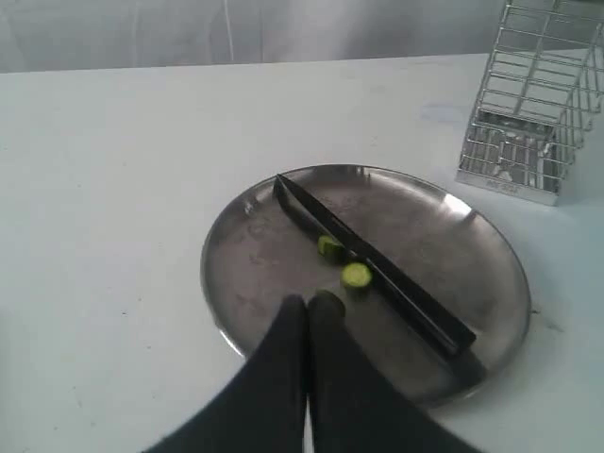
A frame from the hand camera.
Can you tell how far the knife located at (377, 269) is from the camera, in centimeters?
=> Maybe 36.8 centimeters.
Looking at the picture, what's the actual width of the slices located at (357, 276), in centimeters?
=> 2.5 centimeters or so.
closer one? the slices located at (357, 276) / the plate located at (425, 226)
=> The slices is nearer the lens.
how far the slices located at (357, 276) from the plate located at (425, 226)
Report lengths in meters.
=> Best guess: 0.101 meters.
